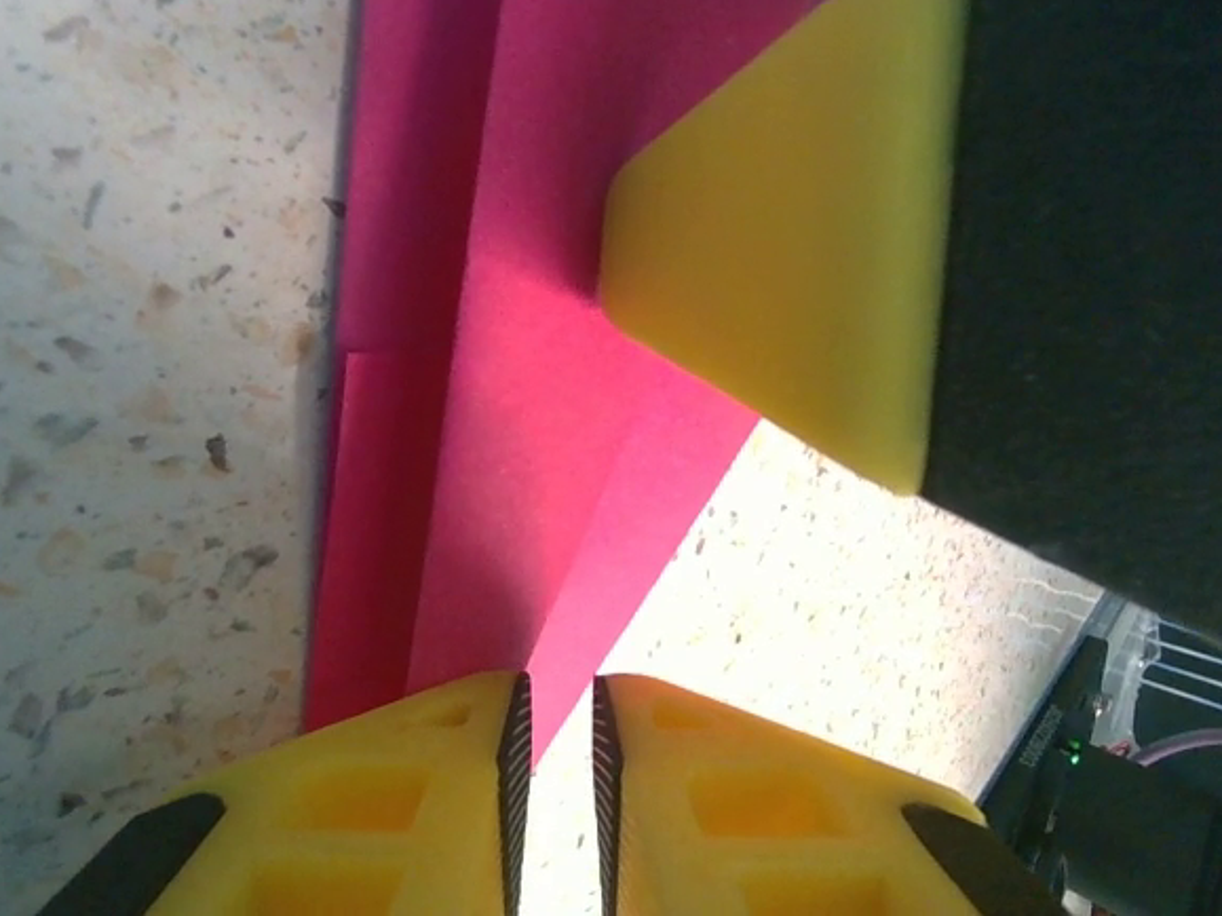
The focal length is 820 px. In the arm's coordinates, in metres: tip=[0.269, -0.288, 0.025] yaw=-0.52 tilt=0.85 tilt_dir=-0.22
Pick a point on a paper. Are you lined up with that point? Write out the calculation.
Paper: at (581, 452)
Going straight down, the gripper lands at: (482, 665)
Error right in the picture ~ 0.016 m
Error up in the picture ~ 0.025 m
Picture right, in the arm's axes = (cos(yaw), sin(yaw)) = (cos(-0.52), sin(-0.52)) = (0.868, -0.497)
Picture up, in the arm's axes = (-sin(yaw), cos(yaw)) = (0.497, 0.868)
Move = error right * picture right + error up * picture up = 0.016 * (0.868, -0.497) + 0.025 * (0.497, 0.868) = (0.026, 0.014) m
Goal = tip + move = (0.269, -0.288) + (0.026, 0.014) = (0.295, -0.274) m
Length of the move = sqrt(0.026**2 + 0.014**2) = 0.030 m
Lined up (within 0.02 m)? 0.030 >= 0.02, so no
